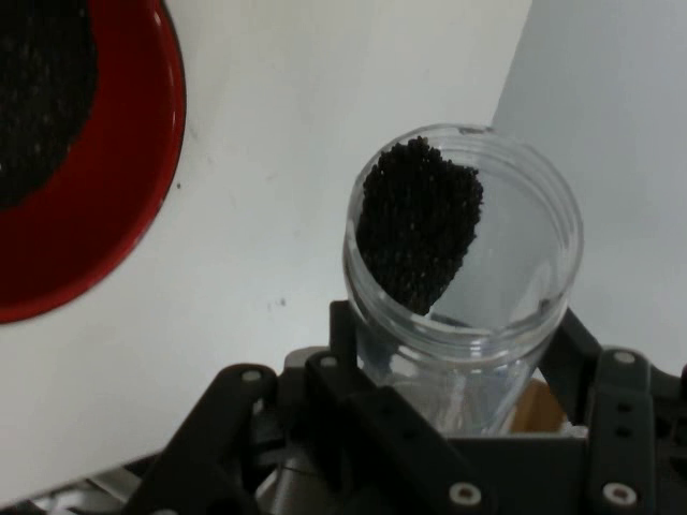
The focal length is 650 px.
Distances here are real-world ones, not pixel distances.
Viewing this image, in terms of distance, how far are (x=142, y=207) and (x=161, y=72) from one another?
0.205 feet

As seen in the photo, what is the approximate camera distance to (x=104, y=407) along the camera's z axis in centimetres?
40.7

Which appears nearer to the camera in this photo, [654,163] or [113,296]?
[113,296]

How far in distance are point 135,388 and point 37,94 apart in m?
0.208

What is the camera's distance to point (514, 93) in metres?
1.084

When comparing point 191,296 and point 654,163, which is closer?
point 191,296

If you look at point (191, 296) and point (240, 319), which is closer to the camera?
point (191, 296)

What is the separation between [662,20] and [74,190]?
0.947 meters

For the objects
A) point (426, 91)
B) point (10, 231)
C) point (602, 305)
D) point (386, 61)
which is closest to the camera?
point (10, 231)

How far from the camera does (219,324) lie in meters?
0.483

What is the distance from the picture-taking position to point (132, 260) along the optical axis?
1.278ft

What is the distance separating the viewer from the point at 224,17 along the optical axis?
0.394 meters

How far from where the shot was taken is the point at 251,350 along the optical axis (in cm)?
53.1

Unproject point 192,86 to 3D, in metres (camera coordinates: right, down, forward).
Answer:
(-0.090, -0.101, 0.388)

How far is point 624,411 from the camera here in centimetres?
12.1

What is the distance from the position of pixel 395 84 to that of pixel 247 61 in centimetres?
21.5

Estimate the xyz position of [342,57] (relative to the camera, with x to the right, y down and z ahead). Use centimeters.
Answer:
(-0.1, -15.8, 51.6)

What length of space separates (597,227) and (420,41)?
59.1 cm

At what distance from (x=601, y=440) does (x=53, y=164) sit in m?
0.277

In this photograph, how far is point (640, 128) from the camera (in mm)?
1010

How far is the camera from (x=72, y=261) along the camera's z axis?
0.289 m

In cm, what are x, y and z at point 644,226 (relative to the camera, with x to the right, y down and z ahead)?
(47.6, -4.7, 103.9)

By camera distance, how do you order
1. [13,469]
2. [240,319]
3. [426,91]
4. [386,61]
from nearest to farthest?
1. [13,469]
2. [240,319]
3. [386,61]
4. [426,91]
